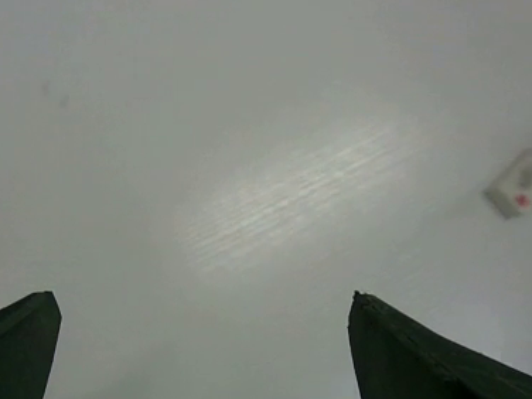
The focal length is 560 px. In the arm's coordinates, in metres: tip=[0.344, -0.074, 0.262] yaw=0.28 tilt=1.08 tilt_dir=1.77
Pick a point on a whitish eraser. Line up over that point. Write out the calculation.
Whitish eraser: pixel (517, 186)
Spot straight below the gripper: (158, 336)
Offset right in the picture ≈ 0.277 m
Offset up in the picture ≈ 0.114 m
Picture right, in the arm's axes = (cos(yaw), sin(yaw)) = (cos(0.28), sin(0.28)) = (0.961, 0.276)
Picture up, in the arm's axes = (-sin(yaw), cos(yaw)) = (-0.276, 0.961)
Move = offset right × picture right + offset up × picture up = 0.277 × (0.961, 0.276) + 0.114 × (-0.276, 0.961) = (0.235, 0.186) m
Target = tip + move = (0.344, -0.074) + (0.235, 0.186) = (0.579, 0.112) m
Distance to move = √(0.235² + 0.186²) = 0.300 m
Lined up before moving (within 0.02 m)? 0.300 ≥ 0.02, so no
